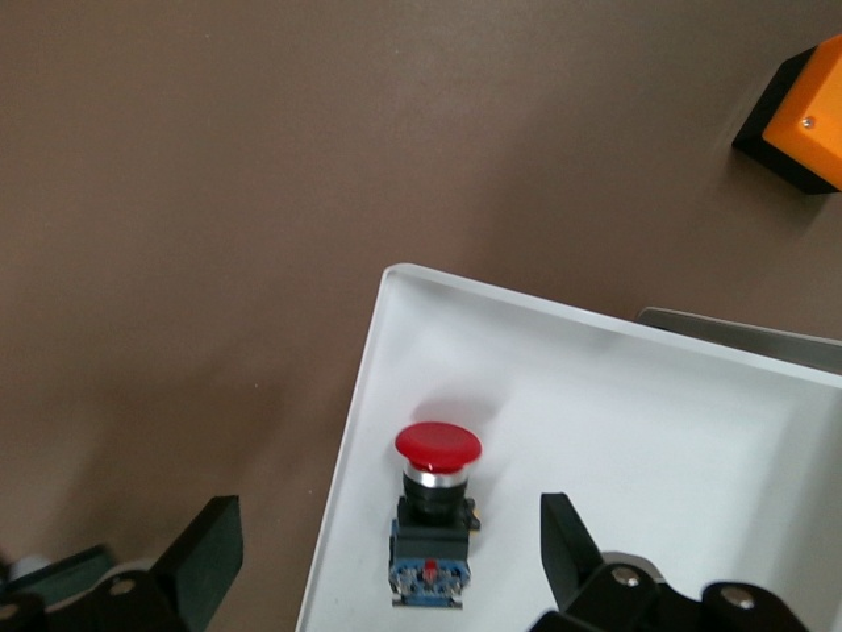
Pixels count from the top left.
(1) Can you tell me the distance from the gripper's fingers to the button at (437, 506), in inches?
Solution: Around 2.6 in, I'd say.
